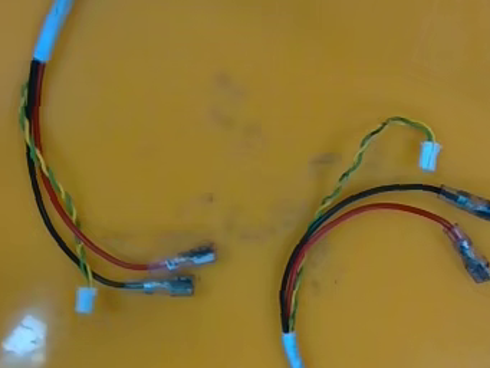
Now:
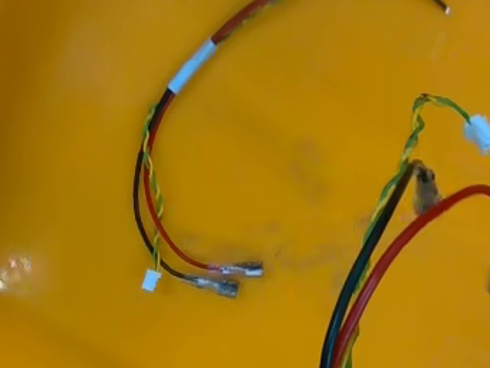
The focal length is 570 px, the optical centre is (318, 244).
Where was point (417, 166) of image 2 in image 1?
moved
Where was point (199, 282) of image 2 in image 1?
[145, 287]
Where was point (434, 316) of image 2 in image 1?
[440, 256]
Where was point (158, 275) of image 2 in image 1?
[93, 291]
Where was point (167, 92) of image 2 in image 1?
[34, 64]
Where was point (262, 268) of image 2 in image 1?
[213, 250]
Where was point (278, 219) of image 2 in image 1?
[216, 185]
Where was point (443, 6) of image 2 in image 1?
out of view
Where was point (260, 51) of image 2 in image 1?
out of view
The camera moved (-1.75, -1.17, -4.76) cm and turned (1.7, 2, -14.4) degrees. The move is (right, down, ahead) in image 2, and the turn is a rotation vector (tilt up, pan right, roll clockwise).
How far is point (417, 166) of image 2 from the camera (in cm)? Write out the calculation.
Same point in image 1: it moved, so can't triangulate
Depth by eye ≈ 21.7 cm
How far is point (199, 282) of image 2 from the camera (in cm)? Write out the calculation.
Same point in image 1: (145, 287)
Lens distortion: small
Without the rotation = (145, 287) rotated by (-1.7, -2, 14.4) degrees = (115, 257)
Parallax in x = 115 - 199 = -84 px
Pixels from centre = 115 - 318 = -203 px
Depth = (focal length × move right - pixels from centre × move ahead) / parallax = (570 × (-1.75) - (-203) × (-4.76)) / (-84) = (-997.5 - 966.28) / (-84) = -1963.78 / (-84) = 23.4 cm
